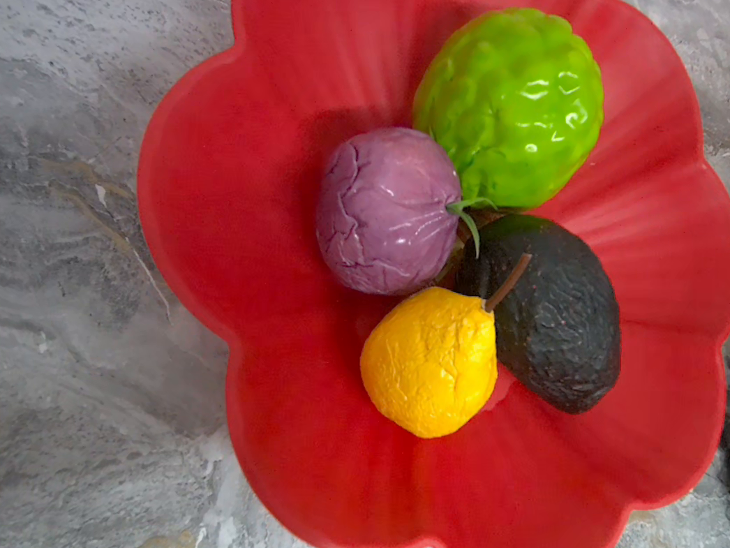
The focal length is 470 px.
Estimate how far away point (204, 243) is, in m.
0.146
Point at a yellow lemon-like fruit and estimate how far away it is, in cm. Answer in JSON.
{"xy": [426, 360], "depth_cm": 16.3}
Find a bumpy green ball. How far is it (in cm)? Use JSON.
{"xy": [510, 95], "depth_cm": 16.7}
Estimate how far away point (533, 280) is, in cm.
17.7
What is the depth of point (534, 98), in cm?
16.8
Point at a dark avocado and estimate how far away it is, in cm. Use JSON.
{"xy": [556, 320], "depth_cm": 18.1}
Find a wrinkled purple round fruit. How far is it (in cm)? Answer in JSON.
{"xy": [389, 191], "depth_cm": 15.8}
